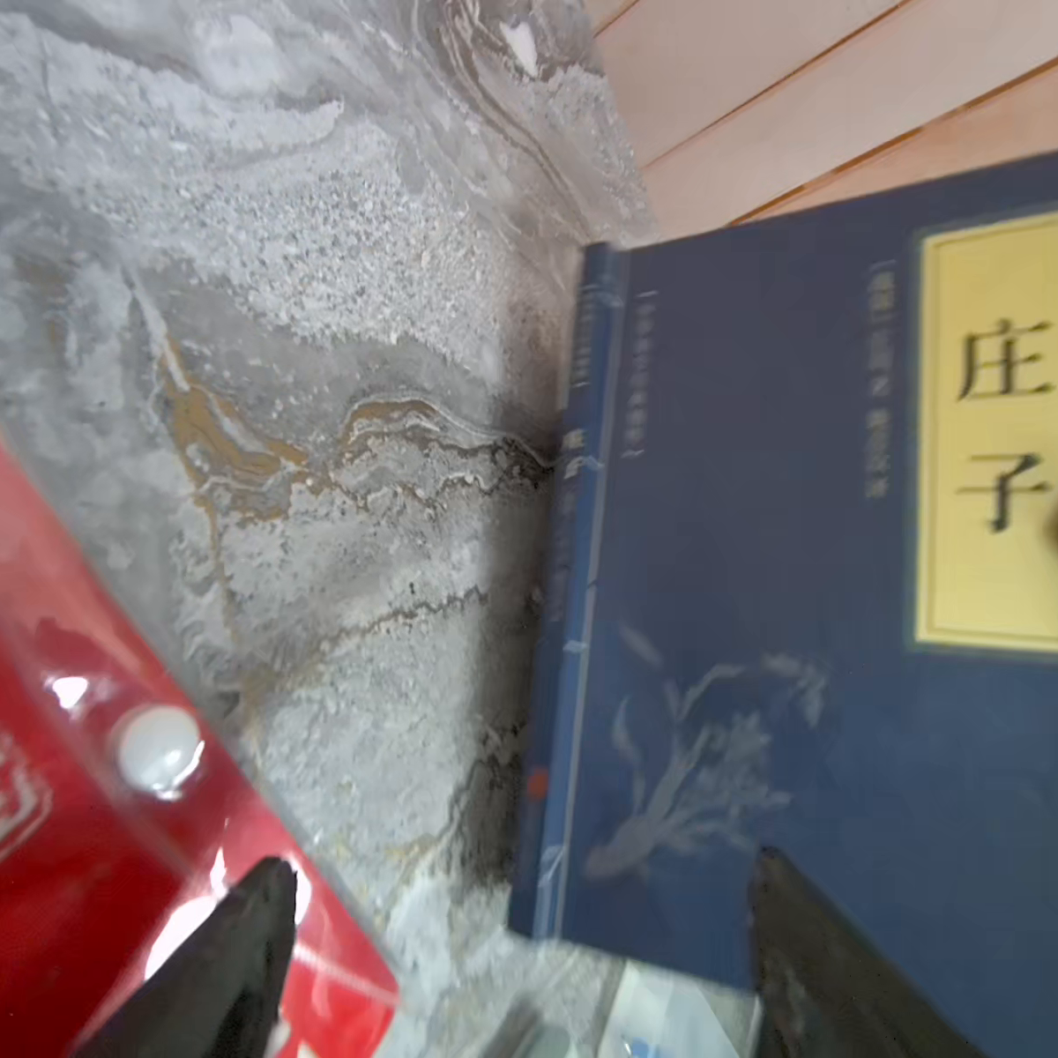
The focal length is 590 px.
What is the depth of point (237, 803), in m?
0.110
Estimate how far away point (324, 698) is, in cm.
13.4
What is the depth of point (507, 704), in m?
0.179
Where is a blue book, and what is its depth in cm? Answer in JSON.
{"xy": [837, 670], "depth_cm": 13.8}
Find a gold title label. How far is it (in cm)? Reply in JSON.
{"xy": [1007, 277], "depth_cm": 13.4}
